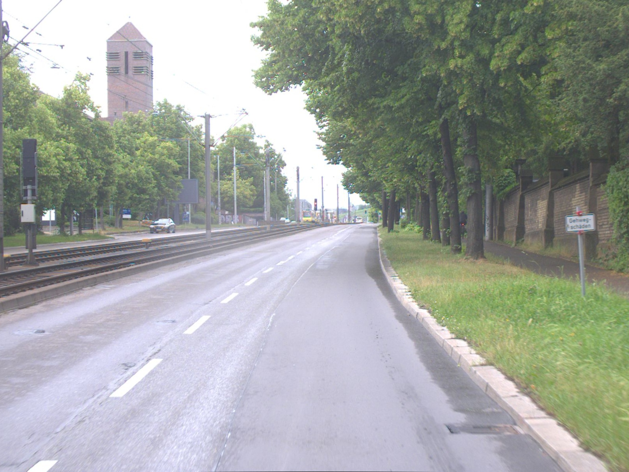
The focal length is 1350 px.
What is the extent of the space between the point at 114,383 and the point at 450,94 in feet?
89.8

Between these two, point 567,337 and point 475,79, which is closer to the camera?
point 567,337

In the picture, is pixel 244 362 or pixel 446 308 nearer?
pixel 244 362

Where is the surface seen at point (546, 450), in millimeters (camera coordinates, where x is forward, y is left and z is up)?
(8702, -1496, -1374)

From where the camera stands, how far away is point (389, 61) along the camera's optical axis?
139ft

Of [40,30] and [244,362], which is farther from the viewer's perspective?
[40,30]

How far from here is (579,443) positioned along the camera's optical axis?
8.58 metres

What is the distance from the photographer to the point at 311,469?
8.22 meters

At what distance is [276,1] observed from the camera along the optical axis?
42169mm

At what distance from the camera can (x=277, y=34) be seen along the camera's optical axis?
37.2m

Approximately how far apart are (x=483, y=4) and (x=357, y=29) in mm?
3416

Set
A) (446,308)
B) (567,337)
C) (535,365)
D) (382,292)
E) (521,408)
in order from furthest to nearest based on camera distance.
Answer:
(382,292), (446,308), (567,337), (535,365), (521,408)

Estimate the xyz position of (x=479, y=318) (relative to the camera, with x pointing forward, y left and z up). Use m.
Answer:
(16.95, -2.07, -1.03)

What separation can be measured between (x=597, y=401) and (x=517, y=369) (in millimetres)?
2670

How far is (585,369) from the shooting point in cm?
1045

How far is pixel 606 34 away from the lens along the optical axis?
2682cm

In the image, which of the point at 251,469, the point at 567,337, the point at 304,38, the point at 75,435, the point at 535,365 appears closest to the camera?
the point at 251,469

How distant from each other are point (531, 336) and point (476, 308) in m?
3.60

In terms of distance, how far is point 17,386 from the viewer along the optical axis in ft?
39.4

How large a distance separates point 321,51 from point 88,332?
20.1 meters

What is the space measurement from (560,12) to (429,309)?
1342cm

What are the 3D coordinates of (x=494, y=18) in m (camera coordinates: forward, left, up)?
(32.56, -4.35, 5.23)

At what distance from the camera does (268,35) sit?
42.9 meters
